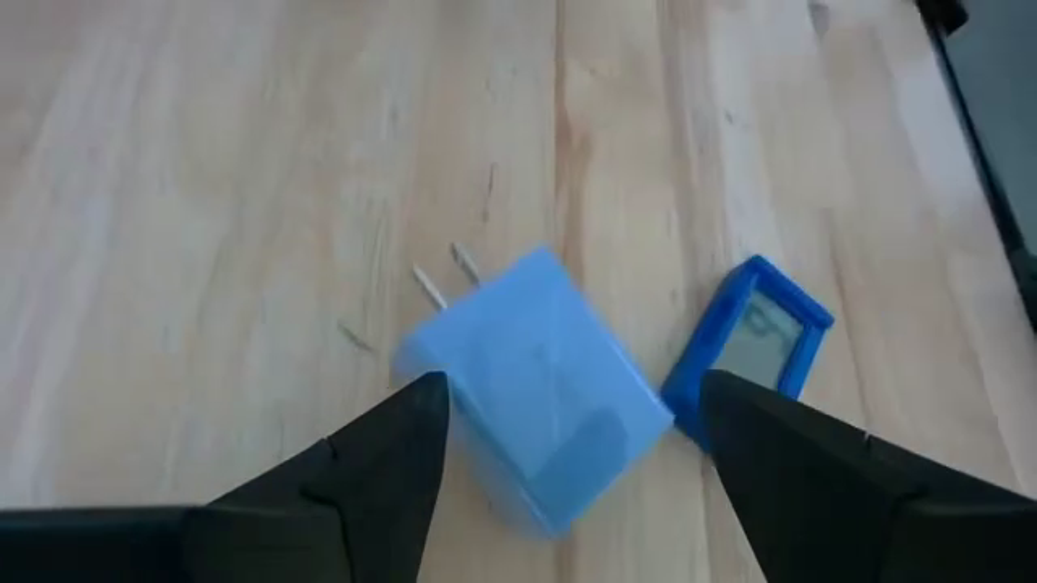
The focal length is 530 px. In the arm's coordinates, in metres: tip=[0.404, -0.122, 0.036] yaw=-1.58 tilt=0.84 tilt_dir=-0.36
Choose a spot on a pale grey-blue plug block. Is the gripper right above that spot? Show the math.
Pale grey-blue plug block: at (543, 386)
Going straight down, the gripper lands at: (547, 401)
Offset right in the image ~ -0.001 m
Offset up in the image ~ 0.003 m
Image right, in the arm's axes = (cos(yaw), sin(yaw)) = (cos(-1.58), sin(-1.58)) = (-0.009, -1.000)
Image up, in the arm's axes = (-sin(yaw), cos(yaw)) = (1.000, -0.009)
Move = offset right * image right + offset up * image up = -0.001 * (-0.009, -1.000) + 0.003 * (1.000, -0.009) = (0.003, 0.001) m
New position = tip + move = (0.404, -0.122) + (0.003, 0.001) = (0.407, -0.121) m
Length of the move = sqrt(0.003**2 + 0.001**2) = 0.003 m
Lined up (within 0.02 m)? 0.003 < 0.02, so yes
